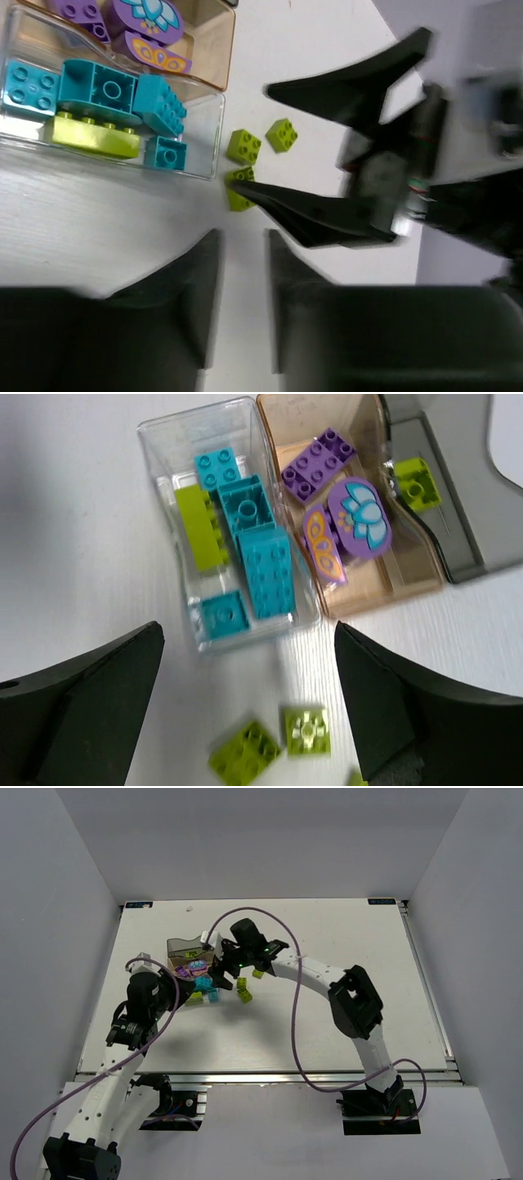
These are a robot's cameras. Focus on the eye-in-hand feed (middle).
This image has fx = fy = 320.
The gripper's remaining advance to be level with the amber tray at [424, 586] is 5.5 cm.
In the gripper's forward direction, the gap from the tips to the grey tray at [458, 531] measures 13.2 cm.
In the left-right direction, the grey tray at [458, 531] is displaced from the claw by 17.4 cm right.
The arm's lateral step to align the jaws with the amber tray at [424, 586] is 11.3 cm right.
